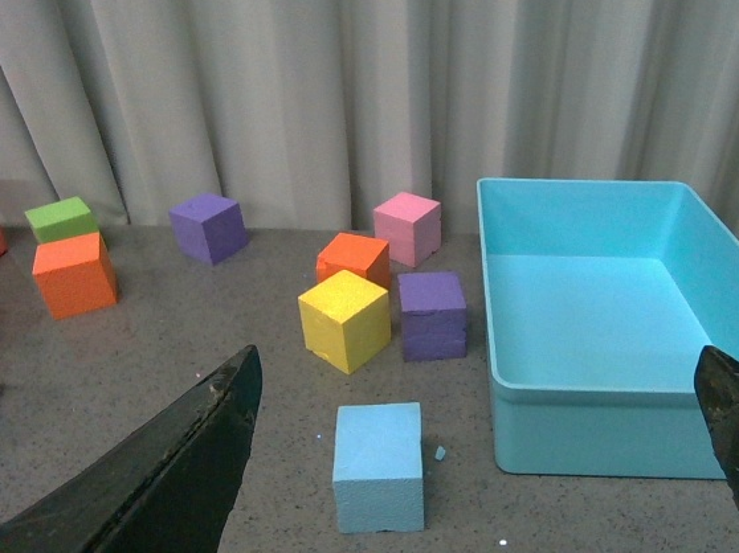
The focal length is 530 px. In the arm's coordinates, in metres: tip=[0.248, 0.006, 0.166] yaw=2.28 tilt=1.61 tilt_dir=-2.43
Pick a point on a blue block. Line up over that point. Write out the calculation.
Blue block: pixel (378, 470)
Going straight down, the gripper lands: below the picture
Offset right in the picture ≈ -0.043 m
Offset up in the picture ≈ 0.148 m
Picture right, in the arm's axes = (cos(yaw), sin(yaw)) = (cos(2.28), sin(2.28)) = (-0.651, 0.759)
Picture up, in the arm's axes = (-sin(yaw), cos(yaw)) = (-0.759, -0.651)
Move = offset right × picture right + offset up × picture up = -0.043 × (-0.651, 0.759) + 0.148 × (-0.759, -0.651) = (-0.084, -0.129) m
Target = tip + move = (0.248, 0.006) + (-0.084, -0.129) = (0.164, -0.123) m
Length of the move = √((-0.084)² + (-0.129)²) = 0.154 m
Lined up already (within 0.02 m)? 0.154 ≥ 0.02, so no
